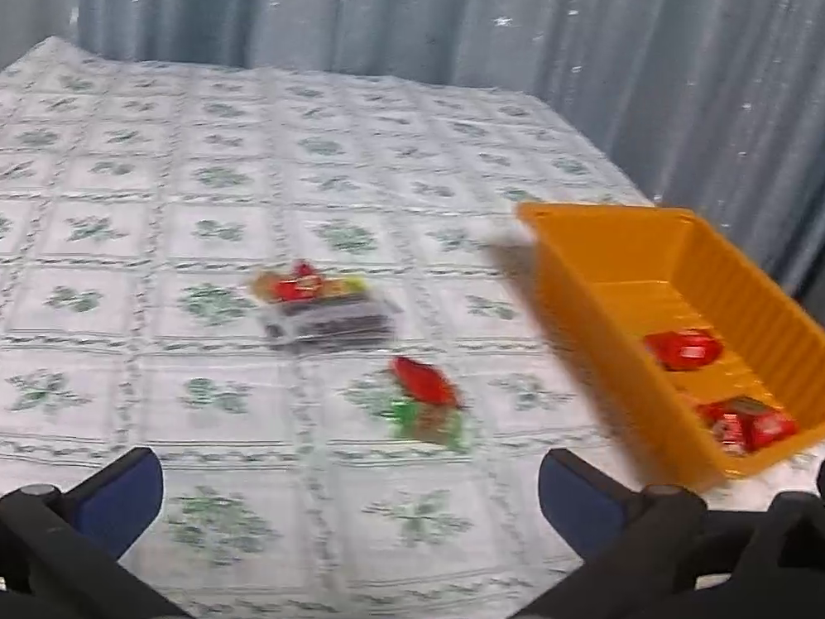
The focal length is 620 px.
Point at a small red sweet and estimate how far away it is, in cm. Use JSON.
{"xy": [424, 384], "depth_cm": 37.2}
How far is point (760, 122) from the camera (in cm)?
112.6
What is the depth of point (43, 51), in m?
0.736
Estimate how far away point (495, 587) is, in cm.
28.1
